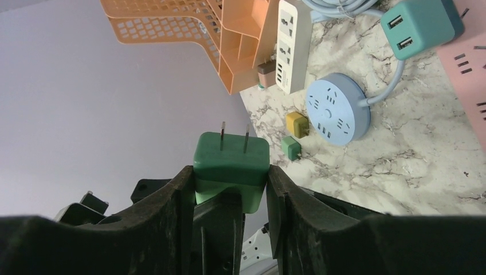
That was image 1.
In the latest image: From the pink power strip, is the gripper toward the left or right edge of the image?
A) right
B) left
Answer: B
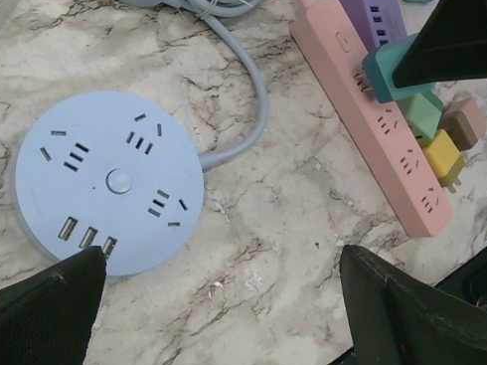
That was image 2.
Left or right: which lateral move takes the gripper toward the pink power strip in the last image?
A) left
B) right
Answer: B
